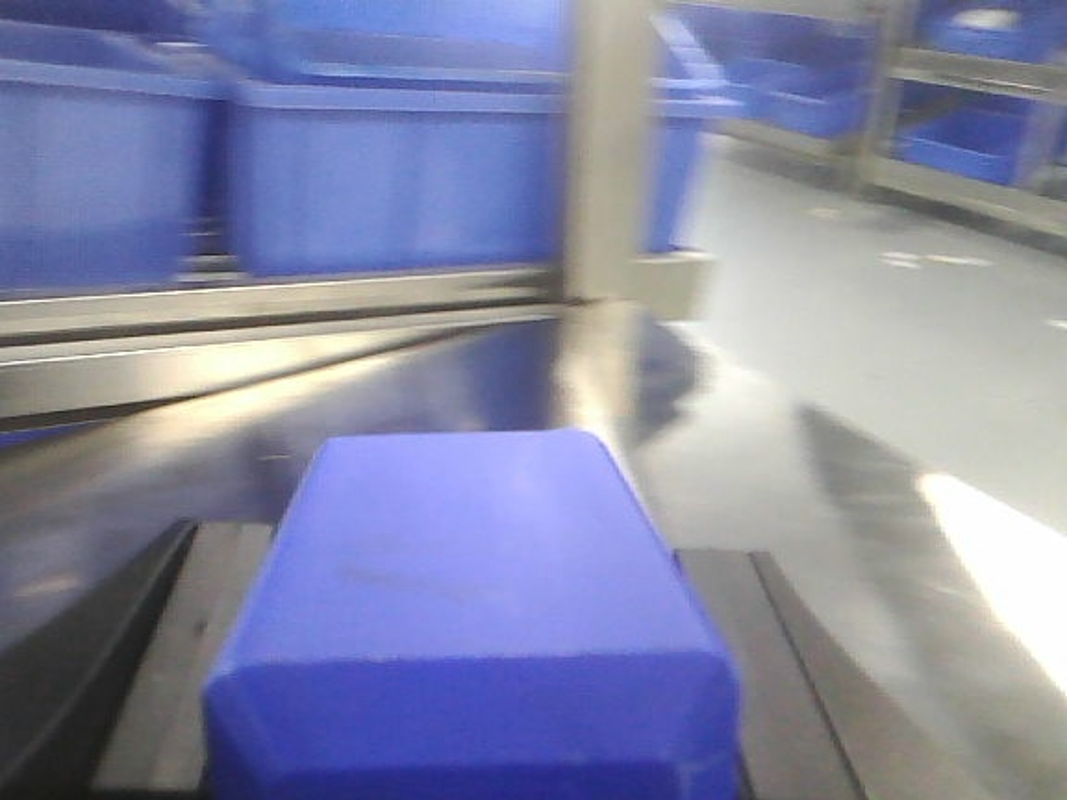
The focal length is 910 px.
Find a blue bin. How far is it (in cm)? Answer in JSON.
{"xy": [471, 662], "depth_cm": 7.4}
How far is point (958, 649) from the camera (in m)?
0.407
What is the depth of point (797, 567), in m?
0.466
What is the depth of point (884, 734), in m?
0.079
